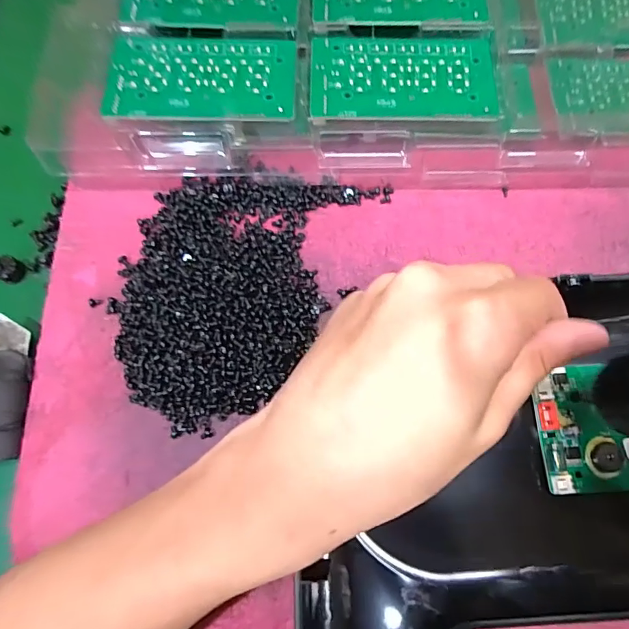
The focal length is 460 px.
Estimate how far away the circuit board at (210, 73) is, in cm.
26.4
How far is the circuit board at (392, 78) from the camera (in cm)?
26.6
